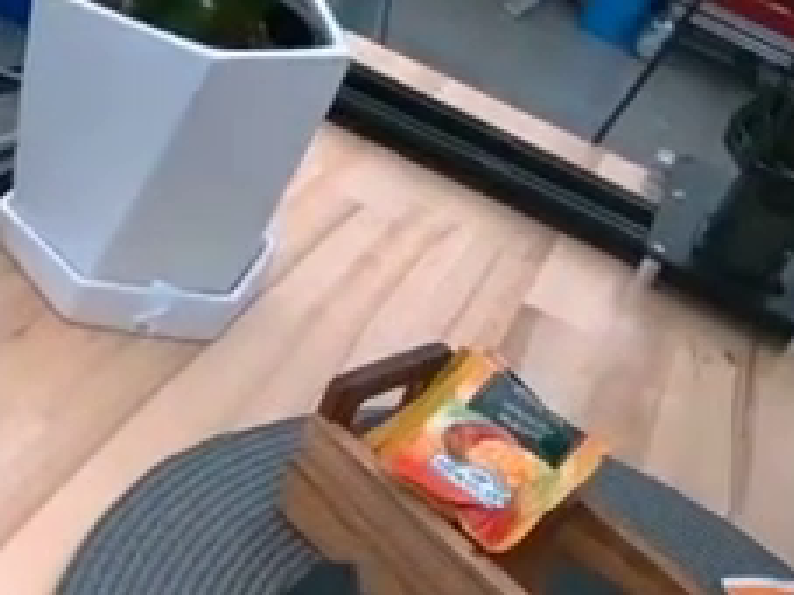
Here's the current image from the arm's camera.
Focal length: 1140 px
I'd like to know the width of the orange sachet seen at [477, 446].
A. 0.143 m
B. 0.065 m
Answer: B
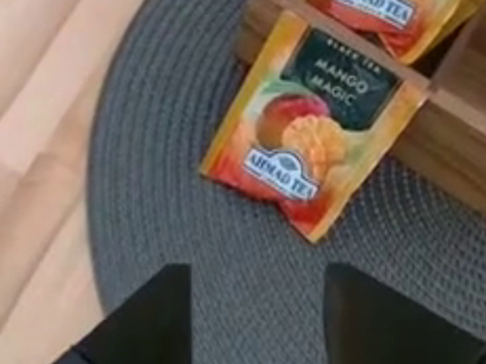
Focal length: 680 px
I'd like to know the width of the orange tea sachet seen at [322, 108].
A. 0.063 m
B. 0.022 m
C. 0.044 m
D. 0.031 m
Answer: A
